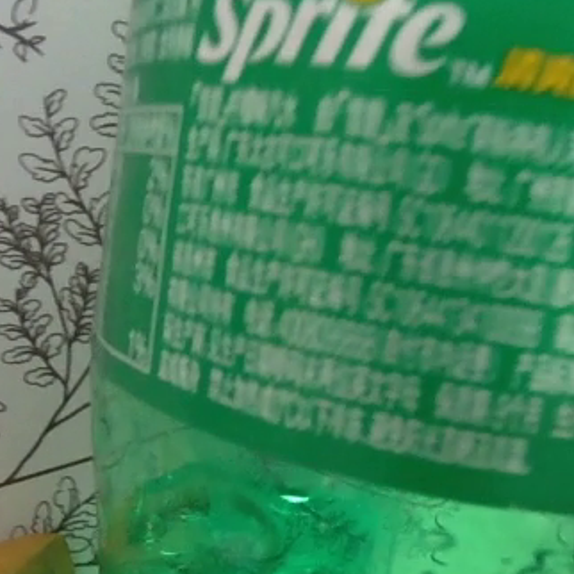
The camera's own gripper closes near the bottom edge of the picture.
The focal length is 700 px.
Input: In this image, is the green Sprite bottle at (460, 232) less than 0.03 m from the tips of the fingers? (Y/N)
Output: N
